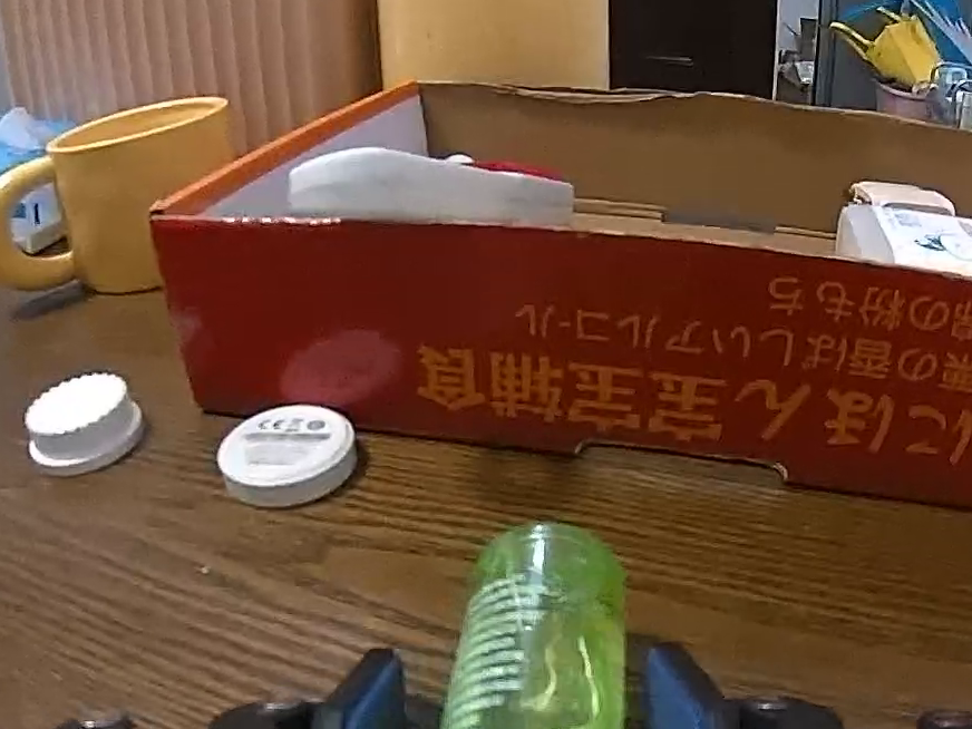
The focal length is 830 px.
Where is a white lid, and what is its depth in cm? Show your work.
Pixel: (285, 455)
Edges: (222, 472), (355, 439)
Apparent span = sqrt((355 - 222)^2 + (472 - 439)^2) = 137 px
True span ≈ 4.0 cm
Depth = focal length * true span / apparent span = 830 * 4.0 / 137 = 24.2 cm
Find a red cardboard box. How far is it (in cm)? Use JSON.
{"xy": [700, 314], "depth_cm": 20.2}
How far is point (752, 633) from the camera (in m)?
0.186
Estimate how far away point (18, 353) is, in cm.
32.2
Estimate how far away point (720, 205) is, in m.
0.404
